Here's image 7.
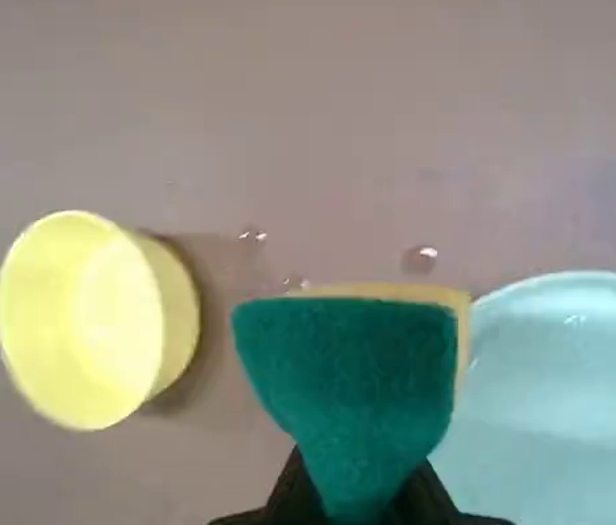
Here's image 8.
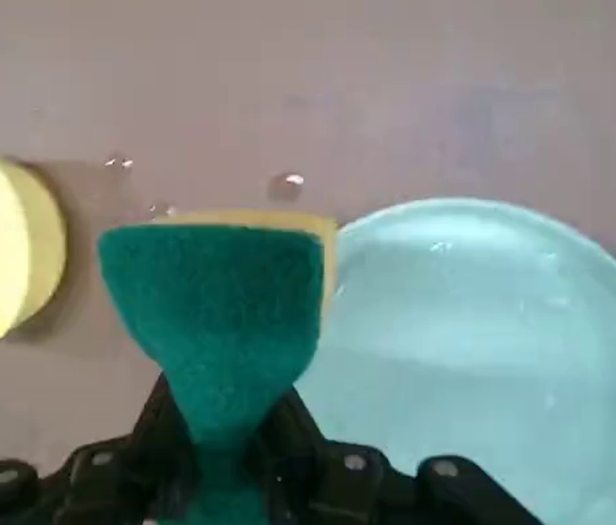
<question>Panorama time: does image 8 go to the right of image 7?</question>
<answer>yes</answer>
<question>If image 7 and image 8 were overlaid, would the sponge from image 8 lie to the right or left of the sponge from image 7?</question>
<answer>left</answer>
